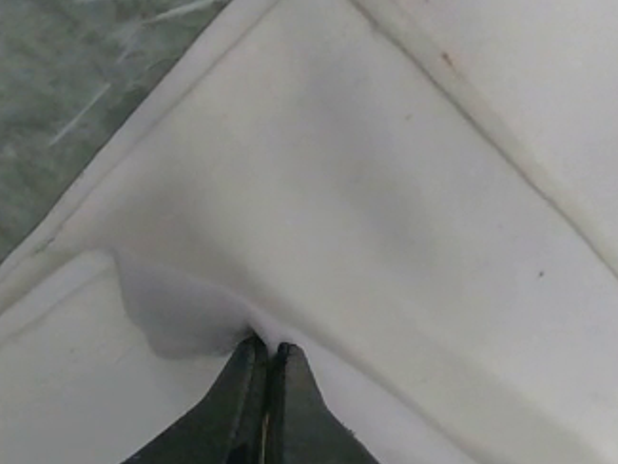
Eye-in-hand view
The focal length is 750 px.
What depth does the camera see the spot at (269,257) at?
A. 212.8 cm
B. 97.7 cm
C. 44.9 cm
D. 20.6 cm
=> D
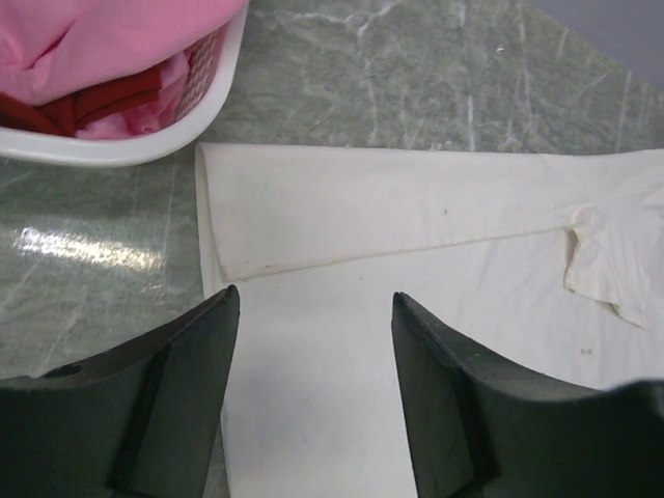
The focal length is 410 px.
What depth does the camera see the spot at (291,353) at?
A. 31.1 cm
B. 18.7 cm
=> A
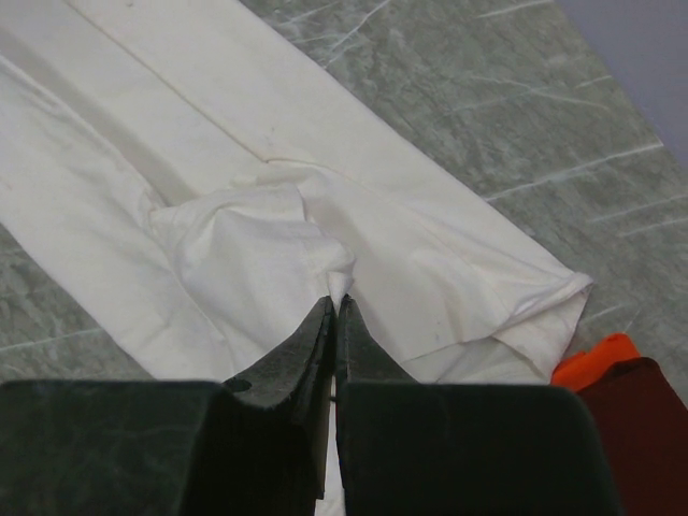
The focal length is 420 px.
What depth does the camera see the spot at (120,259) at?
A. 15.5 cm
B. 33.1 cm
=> B
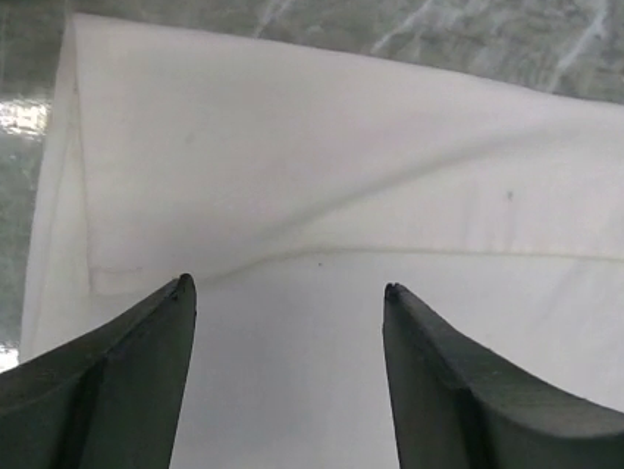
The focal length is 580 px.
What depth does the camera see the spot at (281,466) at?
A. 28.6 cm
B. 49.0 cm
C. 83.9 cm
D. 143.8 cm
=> A
